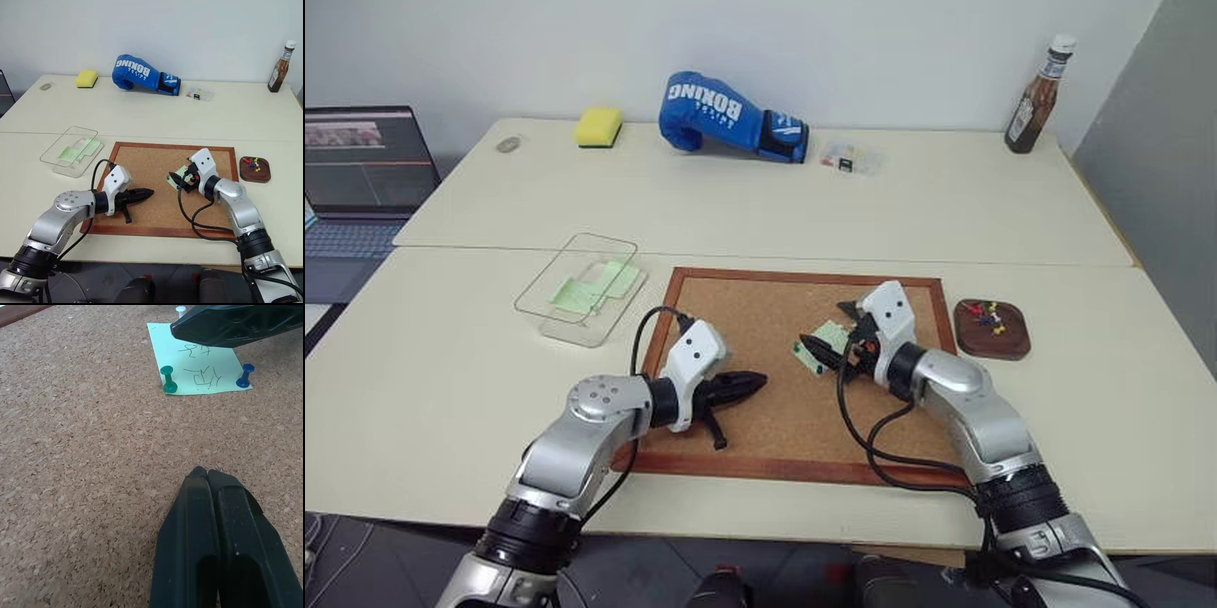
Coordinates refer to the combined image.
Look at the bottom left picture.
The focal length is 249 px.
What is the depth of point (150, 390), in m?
0.137
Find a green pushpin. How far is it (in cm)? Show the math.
Position in the image: (168, 379)
Opposite edges: (166, 365), (171, 393)
Size in the image = √((171 - 166)² + (393 - 365)²) = 28 px
Actual size ≈ 1.5 cm
Depth = focal length · actual size / size in the image = 249 · 1.5 / 28 = 13.3 cm
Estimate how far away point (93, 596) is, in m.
0.081
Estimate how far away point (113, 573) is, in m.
0.085
